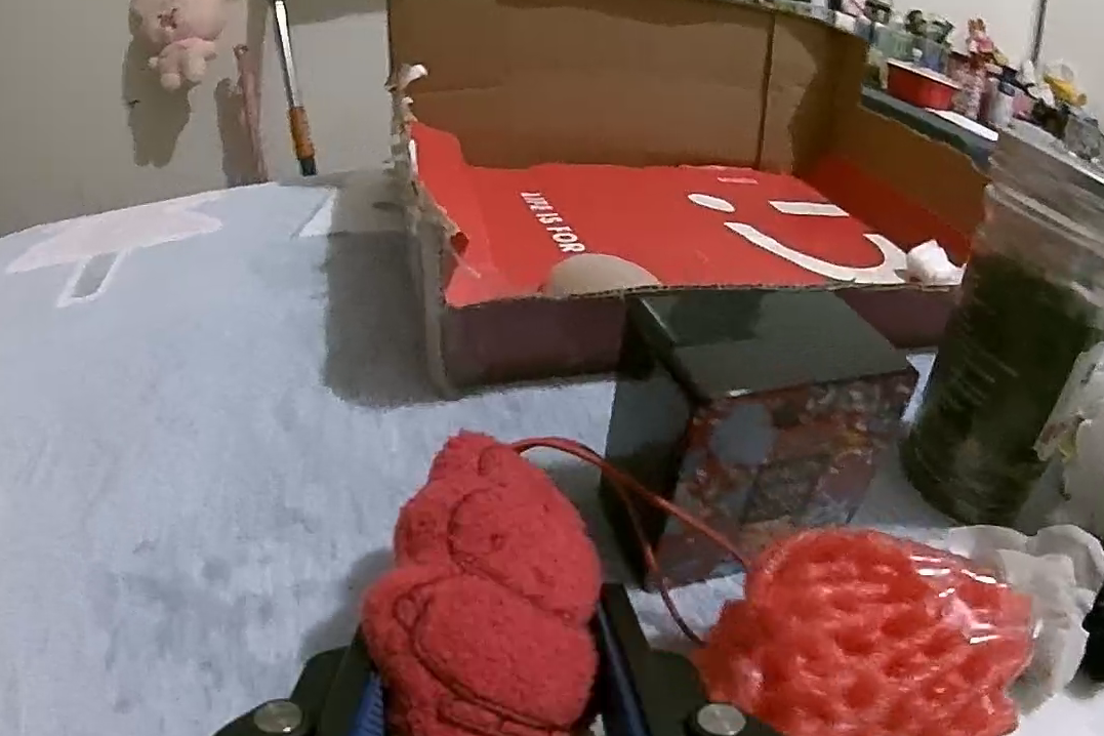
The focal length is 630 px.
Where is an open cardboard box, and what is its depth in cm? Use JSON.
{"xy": [600, 48], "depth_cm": 37.1}
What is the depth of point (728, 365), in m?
0.129
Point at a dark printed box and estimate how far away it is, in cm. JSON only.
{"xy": [764, 438], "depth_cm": 13.1}
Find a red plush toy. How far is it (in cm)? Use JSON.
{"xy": [487, 623], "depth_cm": 9.1}
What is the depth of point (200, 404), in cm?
21.6
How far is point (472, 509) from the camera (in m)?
0.103
